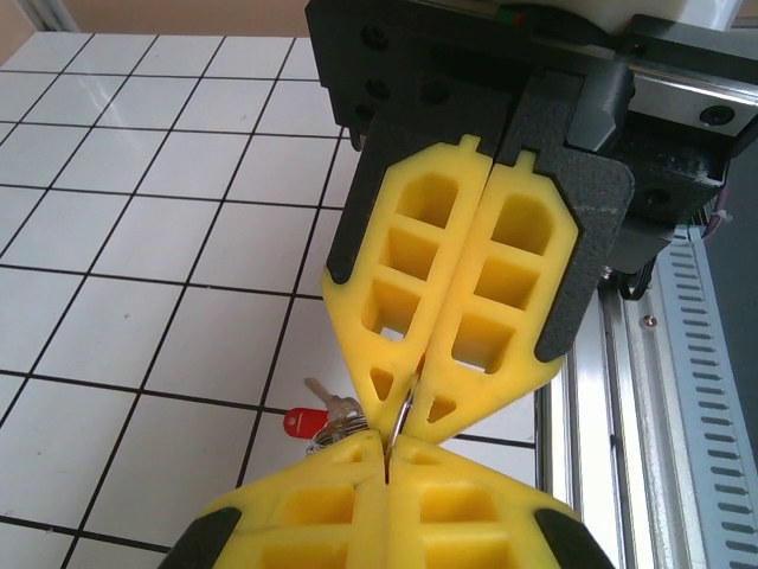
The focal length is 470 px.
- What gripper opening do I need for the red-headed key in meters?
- Close to 0.022 m.
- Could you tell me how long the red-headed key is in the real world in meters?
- 0.030 m end to end.
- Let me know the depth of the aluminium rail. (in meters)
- That's 0.323 m.
